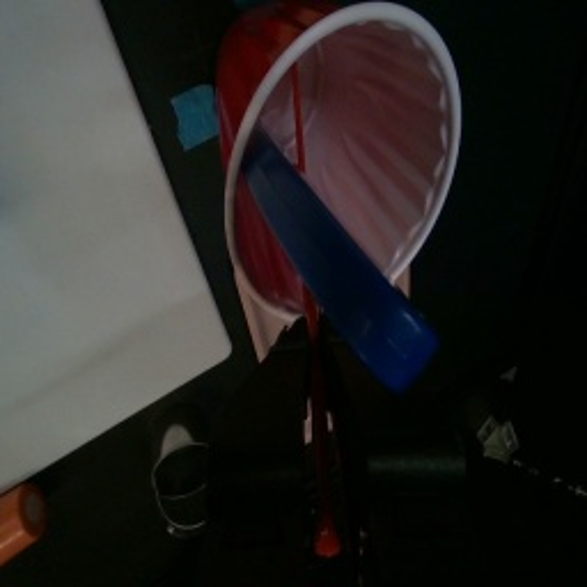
**Question:** Does the camera see the red cup at (x=347, y=138) at a greater distance than the spot at (x=466, y=79)?
**Answer:** no

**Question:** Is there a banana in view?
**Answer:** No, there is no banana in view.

**Question:** Say the depth of the spot at (x=56, y=418). [m] A rough figure will do.
**Answer:** ~0.27 m

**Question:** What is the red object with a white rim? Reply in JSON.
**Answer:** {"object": "plastic cup"}

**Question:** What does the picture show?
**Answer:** A dim view from a gripper shows a tipped plastic cup, red outside and white inside, with a long blue object and a thin red stick at its opening, beside a white panel on a dark surface.

